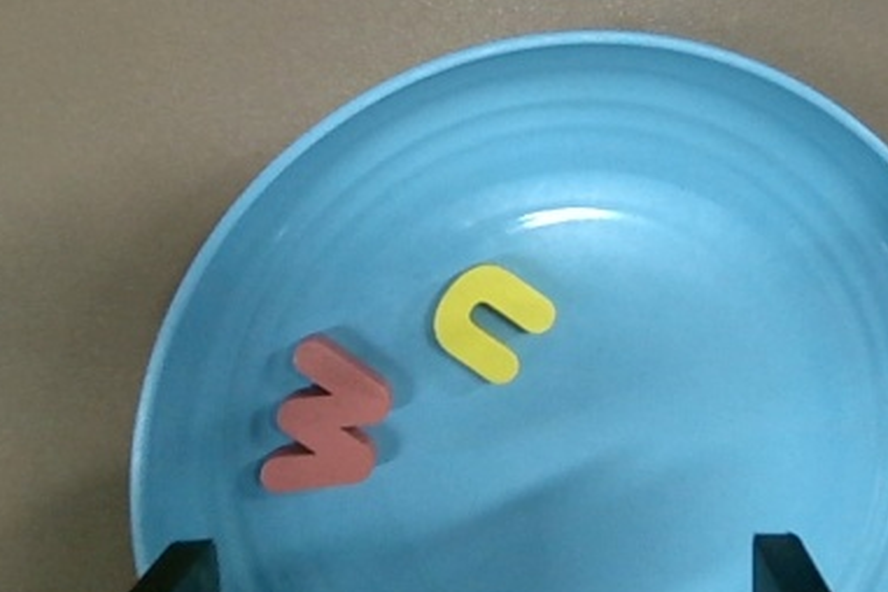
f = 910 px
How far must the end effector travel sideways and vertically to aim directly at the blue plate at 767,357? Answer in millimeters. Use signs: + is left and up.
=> -66, 19
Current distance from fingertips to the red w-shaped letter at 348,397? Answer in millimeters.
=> 56
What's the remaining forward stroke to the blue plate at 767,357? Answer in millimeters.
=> 60
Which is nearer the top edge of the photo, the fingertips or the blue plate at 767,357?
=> the blue plate at 767,357
